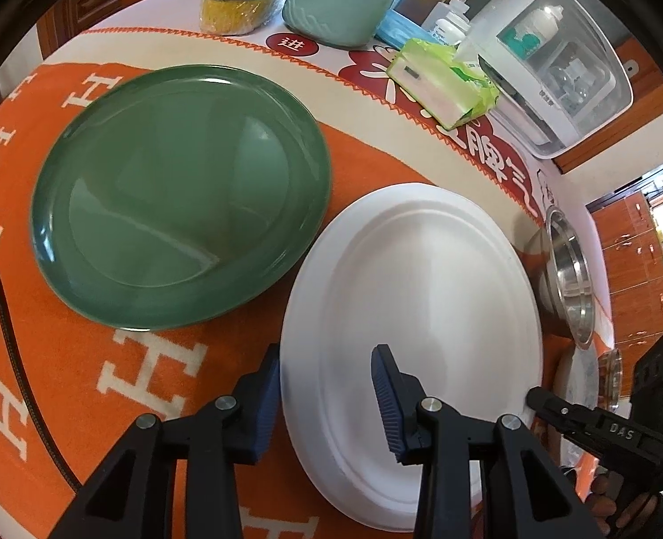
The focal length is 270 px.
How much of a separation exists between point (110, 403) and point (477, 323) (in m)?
0.230

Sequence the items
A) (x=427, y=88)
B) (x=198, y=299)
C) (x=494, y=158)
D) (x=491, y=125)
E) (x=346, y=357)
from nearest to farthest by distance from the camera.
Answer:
(x=198, y=299) < (x=346, y=357) < (x=427, y=88) < (x=494, y=158) < (x=491, y=125)

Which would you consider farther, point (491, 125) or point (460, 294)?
point (491, 125)

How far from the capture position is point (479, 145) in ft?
0.909

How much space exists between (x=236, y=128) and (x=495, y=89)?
331 mm

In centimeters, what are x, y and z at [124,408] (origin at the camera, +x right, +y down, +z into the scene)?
(-9.7, 6.4, 8.8)

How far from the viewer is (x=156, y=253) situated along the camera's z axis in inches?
4.46

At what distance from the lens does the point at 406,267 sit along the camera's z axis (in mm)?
159

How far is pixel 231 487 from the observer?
46mm

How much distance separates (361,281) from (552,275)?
0.172m

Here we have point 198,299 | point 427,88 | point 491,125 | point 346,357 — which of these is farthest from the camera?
point 491,125

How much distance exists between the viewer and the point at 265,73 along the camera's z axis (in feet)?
0.594

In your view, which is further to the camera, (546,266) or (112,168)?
(546,266)

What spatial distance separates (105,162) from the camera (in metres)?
0.109

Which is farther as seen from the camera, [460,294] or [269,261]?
[460,294]

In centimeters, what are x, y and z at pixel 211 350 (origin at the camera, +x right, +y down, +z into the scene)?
(-5.6, 3.7, 11.4)

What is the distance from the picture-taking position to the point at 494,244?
18.9 cm

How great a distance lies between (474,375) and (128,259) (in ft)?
0.728

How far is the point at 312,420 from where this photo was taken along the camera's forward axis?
102 millimetres

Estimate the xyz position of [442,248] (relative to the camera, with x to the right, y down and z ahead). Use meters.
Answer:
(0.076, -0.015, 0.175)

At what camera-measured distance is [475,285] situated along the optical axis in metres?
0.182

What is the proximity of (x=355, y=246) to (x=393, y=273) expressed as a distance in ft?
0.103

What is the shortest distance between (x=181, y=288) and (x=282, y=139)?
102 mm
